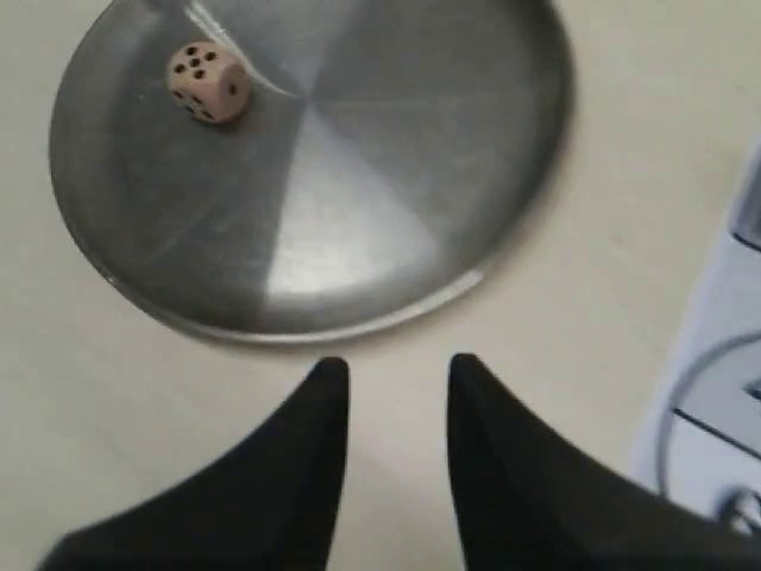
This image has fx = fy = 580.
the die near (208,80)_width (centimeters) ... 4.3
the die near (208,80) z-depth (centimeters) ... 28.6
